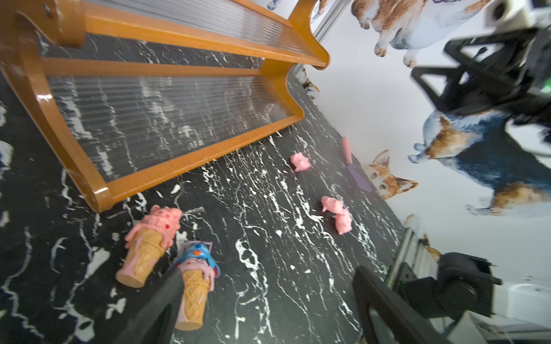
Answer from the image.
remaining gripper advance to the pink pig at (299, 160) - 12.8in.
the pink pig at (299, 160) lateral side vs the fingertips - Right.
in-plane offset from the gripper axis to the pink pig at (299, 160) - Right: 2.6in; down: 3.6in.
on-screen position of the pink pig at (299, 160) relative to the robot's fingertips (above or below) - Above.
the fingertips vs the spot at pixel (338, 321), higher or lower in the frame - Higher.
